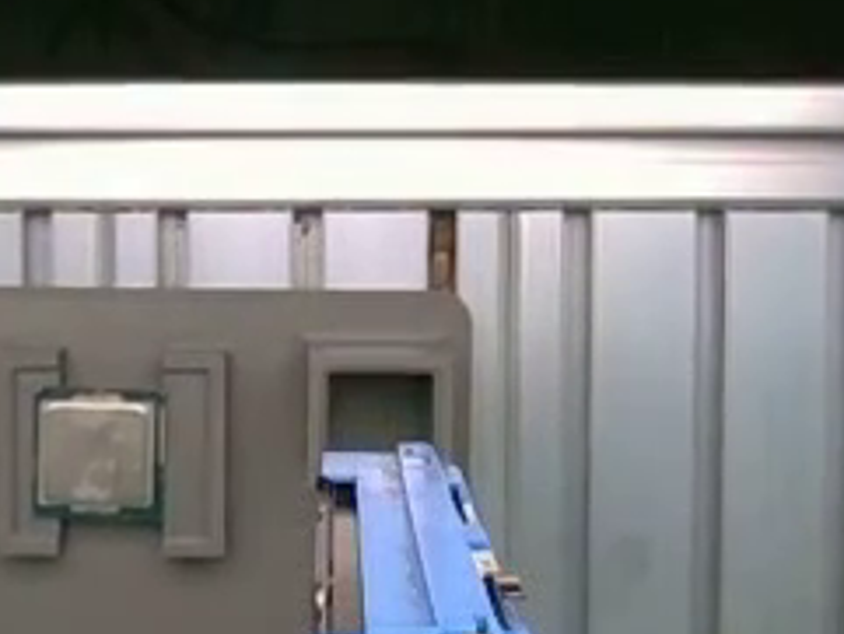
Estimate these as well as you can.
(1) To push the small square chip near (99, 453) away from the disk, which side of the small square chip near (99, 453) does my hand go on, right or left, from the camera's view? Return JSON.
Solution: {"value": "right"}
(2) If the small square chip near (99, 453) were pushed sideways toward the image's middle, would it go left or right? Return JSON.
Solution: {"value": "right"}
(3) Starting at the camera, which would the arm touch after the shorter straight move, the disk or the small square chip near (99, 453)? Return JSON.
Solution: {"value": "the disk"}
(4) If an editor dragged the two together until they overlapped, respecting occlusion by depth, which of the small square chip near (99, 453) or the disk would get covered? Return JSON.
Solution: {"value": "the small square chip"}
